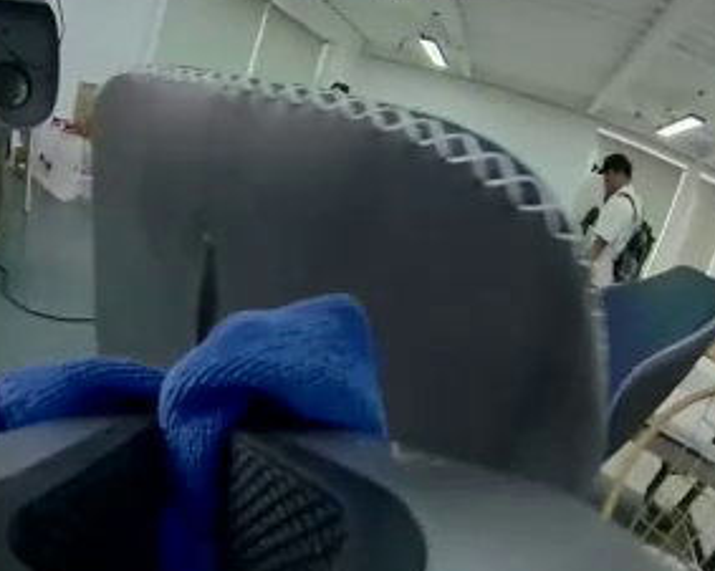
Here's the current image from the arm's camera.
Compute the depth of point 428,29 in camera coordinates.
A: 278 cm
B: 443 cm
B
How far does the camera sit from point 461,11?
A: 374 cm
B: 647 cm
A
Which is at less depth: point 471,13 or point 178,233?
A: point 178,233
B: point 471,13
A
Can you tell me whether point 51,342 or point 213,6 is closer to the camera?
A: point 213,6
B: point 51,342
B
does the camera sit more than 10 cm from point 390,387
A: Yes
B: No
A
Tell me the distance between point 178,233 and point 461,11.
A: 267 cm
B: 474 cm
B
